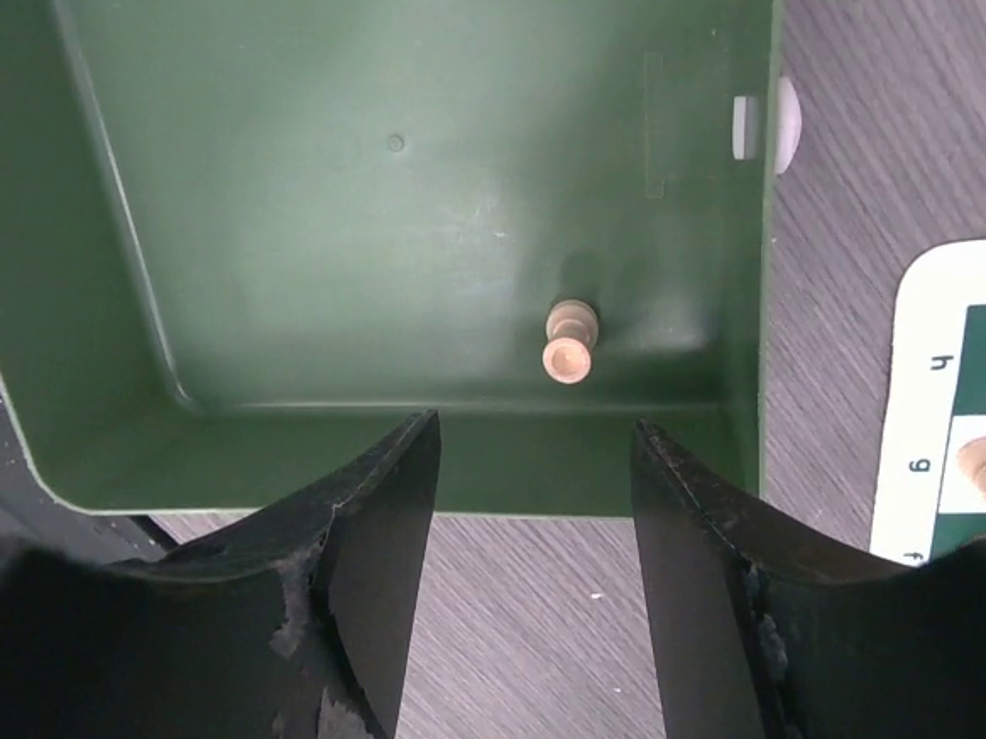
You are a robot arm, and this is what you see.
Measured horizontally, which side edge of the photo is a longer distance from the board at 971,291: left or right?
Left

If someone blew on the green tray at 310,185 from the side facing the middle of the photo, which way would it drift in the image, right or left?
Left

